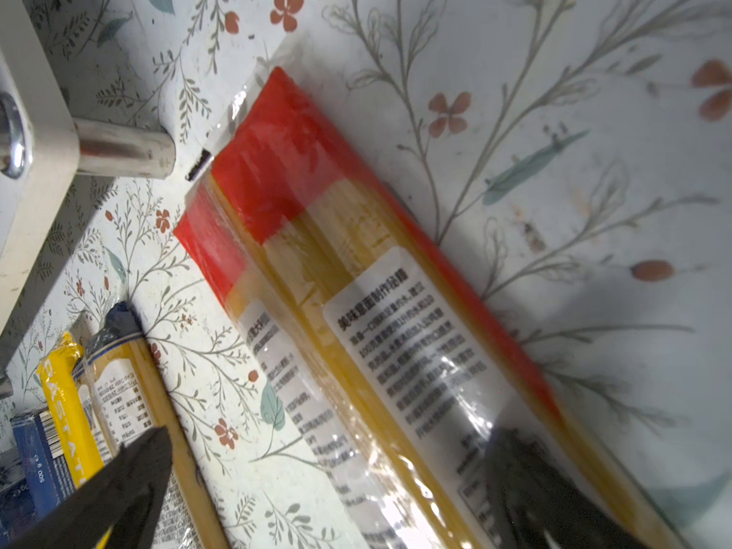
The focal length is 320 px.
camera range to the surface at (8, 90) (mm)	103
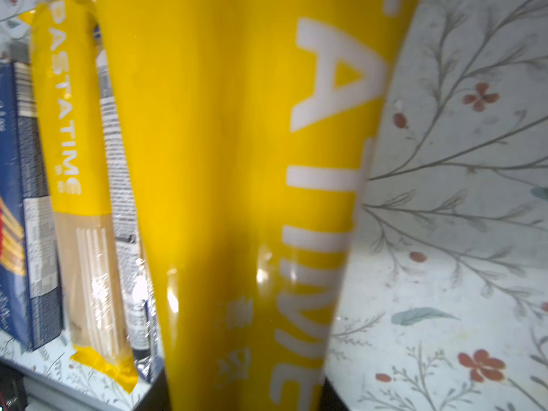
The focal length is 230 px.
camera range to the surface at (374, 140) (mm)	133
